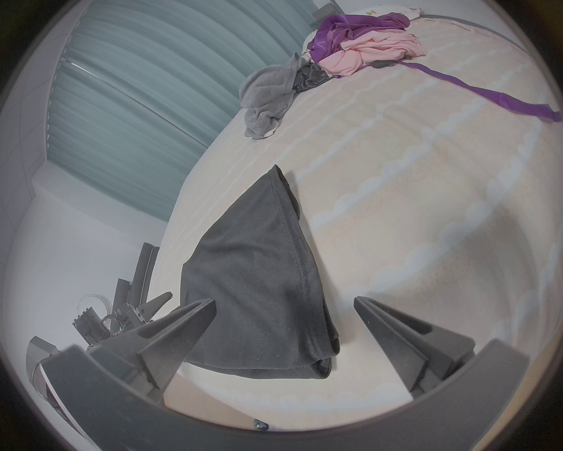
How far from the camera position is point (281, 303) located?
0.124 meters

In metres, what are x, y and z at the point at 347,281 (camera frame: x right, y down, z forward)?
(0.052, 0.043, 0.110)

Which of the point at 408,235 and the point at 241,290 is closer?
the point at 408,235

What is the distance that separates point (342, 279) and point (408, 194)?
88 millimetres

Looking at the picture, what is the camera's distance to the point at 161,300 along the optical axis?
21.3 centimetres

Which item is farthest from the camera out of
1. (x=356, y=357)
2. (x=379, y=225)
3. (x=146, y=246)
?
(x=146, y=246)

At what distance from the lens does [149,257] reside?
5.947ft

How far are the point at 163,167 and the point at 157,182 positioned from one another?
28.5 centimetres

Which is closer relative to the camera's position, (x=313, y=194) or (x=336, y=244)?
(x=336, y=244)

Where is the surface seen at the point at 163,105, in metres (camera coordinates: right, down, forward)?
(-1.116, -1.138, 0.961)

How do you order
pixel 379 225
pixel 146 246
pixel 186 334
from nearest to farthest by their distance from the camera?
pixel 186 334 < pixel 379 225 < pixel 146 246

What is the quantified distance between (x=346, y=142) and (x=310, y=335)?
20.5 cm

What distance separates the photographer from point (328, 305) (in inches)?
4.39

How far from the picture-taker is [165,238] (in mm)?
810

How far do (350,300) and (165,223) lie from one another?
2904 millimetres

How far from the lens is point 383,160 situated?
125mm

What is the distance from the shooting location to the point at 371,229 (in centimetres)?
11.3

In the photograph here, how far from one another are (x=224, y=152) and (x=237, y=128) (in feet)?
0.571

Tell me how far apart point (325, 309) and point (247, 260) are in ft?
0.333

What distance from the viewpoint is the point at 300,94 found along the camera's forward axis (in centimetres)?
33.0

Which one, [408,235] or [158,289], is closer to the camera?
[408,235]

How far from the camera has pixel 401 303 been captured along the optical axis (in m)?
0.078

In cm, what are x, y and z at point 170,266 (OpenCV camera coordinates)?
(-41.8, 15.3, 48.6)
